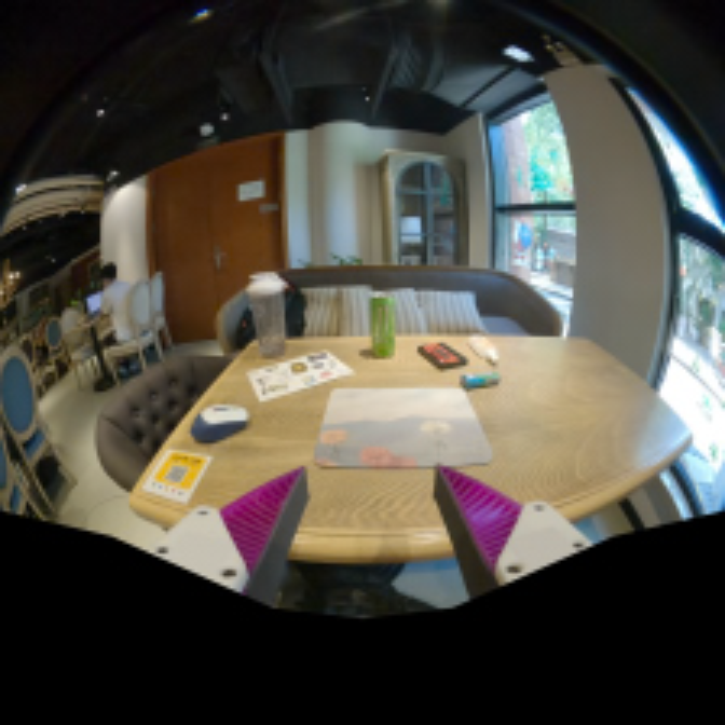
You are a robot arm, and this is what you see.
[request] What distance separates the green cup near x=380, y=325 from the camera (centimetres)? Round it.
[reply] 66 cm
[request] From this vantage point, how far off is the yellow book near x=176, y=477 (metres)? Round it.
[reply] 0.33 m
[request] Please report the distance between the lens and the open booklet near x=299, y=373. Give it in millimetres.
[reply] 631 mm
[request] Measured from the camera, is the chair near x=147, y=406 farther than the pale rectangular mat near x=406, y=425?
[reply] yes
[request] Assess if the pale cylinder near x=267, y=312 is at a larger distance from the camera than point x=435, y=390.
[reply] yes
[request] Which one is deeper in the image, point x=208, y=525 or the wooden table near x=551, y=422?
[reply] the wooden table near x=551, y=422
